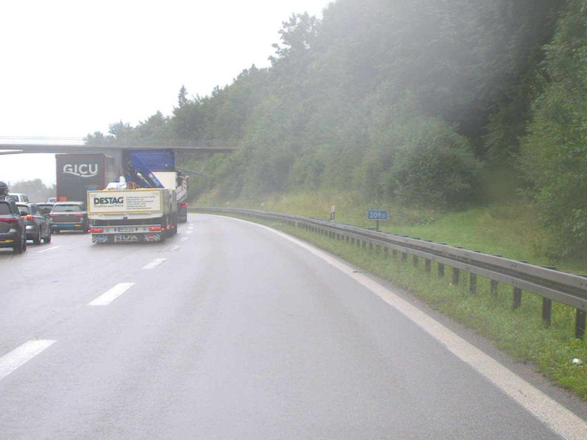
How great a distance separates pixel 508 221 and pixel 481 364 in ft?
177

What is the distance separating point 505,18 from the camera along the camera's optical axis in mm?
79135

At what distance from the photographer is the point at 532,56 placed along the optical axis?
7288 cm

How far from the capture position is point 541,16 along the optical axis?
69459mm

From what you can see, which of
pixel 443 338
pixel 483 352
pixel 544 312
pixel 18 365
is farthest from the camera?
pixel 544 312

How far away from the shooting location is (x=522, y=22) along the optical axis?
74.6 metres

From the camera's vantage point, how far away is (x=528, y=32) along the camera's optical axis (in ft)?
245

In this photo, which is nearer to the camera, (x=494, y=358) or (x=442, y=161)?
(x=494, y=358)

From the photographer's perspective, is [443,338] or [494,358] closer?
[494,358]

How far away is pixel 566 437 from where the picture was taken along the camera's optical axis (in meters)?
10.1

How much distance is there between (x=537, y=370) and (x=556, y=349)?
2.56ft

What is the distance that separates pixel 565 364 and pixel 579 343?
6.08ft

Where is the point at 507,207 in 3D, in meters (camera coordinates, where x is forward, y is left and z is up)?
(71.39, -9.74, 0.59)

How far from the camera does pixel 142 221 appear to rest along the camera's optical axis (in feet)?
180

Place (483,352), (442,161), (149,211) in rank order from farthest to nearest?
1. (442,161)
2. (149,211)
3. (483,352)

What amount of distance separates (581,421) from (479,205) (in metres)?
64.8

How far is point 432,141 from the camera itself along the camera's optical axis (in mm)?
75756

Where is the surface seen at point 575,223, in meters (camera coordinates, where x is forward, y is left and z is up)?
(40.66, -7.31, -0.09)

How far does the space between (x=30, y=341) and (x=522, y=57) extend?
65240 mm

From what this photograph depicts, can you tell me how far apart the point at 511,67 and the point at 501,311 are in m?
60.2

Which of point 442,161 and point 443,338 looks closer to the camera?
point 443,338

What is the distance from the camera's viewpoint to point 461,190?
75.0m

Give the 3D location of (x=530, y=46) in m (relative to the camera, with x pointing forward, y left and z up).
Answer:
(73.10, -11.04, 8.01)
